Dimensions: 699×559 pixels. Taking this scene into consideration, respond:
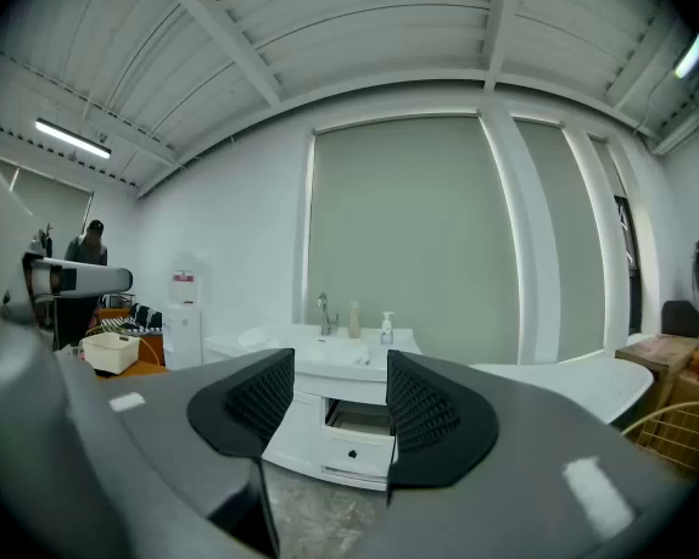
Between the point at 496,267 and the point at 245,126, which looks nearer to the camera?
the point at 496,267

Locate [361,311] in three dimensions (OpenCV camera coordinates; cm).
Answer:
(8.0, 21.9, 126.1)

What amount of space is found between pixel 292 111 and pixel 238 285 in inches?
69.99

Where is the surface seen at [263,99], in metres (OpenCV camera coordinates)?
(-0.803, -1.681, 1.147)

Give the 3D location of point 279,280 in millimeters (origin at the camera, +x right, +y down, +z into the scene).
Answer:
(-496, 13, 1250)

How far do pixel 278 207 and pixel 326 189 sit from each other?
42.2cm

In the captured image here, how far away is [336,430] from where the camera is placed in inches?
26.35

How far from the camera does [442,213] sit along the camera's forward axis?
116.3 centimetres

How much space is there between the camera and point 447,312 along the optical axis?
1.13 meters

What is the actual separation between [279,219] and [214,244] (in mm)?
772

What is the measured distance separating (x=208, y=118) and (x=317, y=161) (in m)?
1.45

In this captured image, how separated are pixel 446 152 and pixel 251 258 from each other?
1772mm

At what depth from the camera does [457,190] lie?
114.2cm

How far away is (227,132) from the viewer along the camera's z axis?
1356 millimetres

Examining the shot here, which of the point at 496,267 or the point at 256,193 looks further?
the point at 256,193

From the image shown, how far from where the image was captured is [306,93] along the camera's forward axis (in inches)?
42.66

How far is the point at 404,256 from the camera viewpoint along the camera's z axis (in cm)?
121.2

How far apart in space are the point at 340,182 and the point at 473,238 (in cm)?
108.4

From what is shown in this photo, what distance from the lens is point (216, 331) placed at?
4.581ft

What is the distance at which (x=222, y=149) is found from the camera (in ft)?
5.24

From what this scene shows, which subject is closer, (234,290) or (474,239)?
(474,239)
